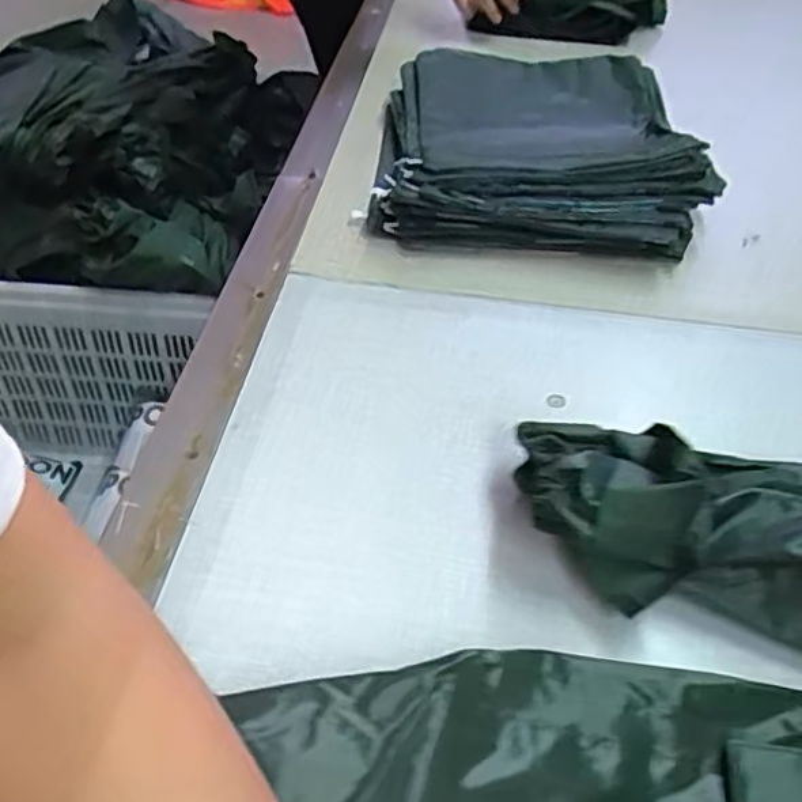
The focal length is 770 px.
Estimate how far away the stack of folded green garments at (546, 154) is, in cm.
83.4
